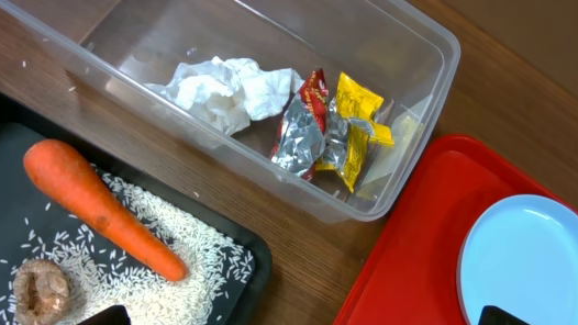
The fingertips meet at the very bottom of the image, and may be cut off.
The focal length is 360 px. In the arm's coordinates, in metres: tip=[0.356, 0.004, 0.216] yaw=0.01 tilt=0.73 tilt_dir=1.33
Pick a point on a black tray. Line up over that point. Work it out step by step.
Black tray: at (0, 126)
Spot straight below the gripper: (249, 299)
Error right in the image: about -0.213 m
Error up in the image: about 0.136 m
Image right, in the arm's axes = (cos(yaw), sin(yaw)) = (cos(0.01), sin(0.01)) = (1.000, 0.010)
Image up, in the arm's axes = (-sin(yaw), cos(yaw)) = (-0.010, 1.000)
Move = error right * image right + error up * image up = -0.213 * (1.000, 0.010) + 0.136 * (-0.010, 1.000) = (-0.214, 0.134) m
New position = tip + move = (0.356, 0.004) + (-0.214, 0.134) = (0.142, 0.138) m
Distance to move = sqrt((-0.214)^2 + 0.134^2) = 0.252 m
Lined up before moving (within 0.02 m)? 0.252 >= 0.02, so no
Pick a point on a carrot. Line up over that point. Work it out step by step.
Carrot: at (63, 176)
Spot straight below the gripper: (249, 299)
Error right in the image: about -0.144 m
Error up in the image: about 0.087 m
Image right, in the arm's axes = (cos(yaw), sin(yaw)) = (cos(0.01), sin(0.01)) = (1.000, 0.010)
Image up, in the arm's axes = (-sin(yaw), cos(yaw)) = (-0.010, 1.000)
Move = error right * image right + error up * image up = -0.144 * (1.000, 0.010) + 0.087 * (-0.010, 1.000) = (-0.145, 0.086) m
New position = tip + move = (0.356, 0.004) + (-0.145, 0.086) = (0.211, 0.090) m
Distance to move = sqrt((-0.145)^2 + 0.086^2) = 0.169 m
Lined up before moving (within 0.02 m)? 0.169 >= 0.02, so no
